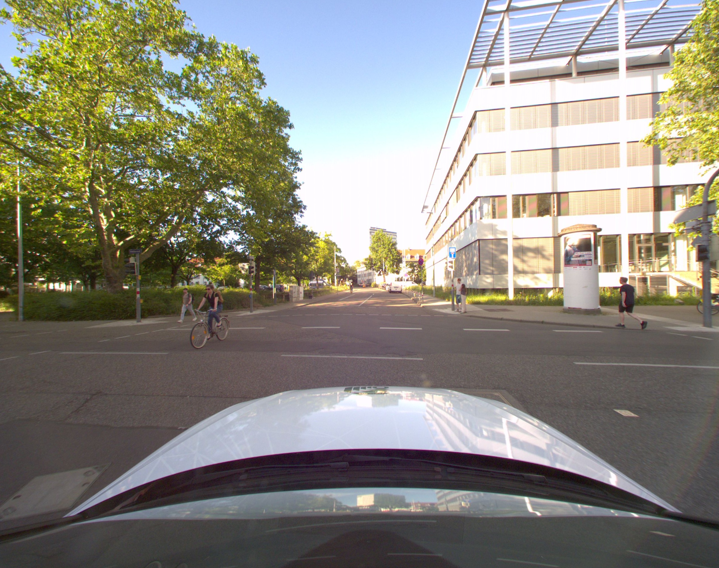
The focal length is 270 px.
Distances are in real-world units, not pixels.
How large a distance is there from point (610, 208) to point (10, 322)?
1636 inches

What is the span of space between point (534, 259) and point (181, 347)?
2550 cm

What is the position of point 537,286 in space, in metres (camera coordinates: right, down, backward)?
(15.09, 0.23, -23.01)

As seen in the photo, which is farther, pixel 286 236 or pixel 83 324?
pixel 286 236

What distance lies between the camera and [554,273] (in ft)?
74.8

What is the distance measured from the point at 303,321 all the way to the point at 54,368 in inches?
285

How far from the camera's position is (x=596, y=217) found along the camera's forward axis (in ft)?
73.3

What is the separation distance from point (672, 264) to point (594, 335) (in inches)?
722

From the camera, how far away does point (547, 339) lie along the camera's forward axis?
287 inches

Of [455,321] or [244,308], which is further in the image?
[244,308]

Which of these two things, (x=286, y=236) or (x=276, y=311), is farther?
(x=286, y=236)

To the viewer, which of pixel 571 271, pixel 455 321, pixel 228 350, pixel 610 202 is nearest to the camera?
pixel 228 350

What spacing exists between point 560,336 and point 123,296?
788 inches

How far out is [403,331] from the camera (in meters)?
8.84

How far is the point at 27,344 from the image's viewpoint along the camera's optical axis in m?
9.04

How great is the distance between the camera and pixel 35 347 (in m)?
8.35

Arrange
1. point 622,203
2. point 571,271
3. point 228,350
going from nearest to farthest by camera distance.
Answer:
point 228,350 → point 571,271 → point 622,203

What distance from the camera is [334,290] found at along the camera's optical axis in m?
46.8

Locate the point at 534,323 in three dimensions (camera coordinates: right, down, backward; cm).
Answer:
(666, 151, -1037)

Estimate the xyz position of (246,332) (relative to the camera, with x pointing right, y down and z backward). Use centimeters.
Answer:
(-393, 165, -956)

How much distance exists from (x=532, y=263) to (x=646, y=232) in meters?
9.38

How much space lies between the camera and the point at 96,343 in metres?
8.72

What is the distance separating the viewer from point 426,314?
1438cm
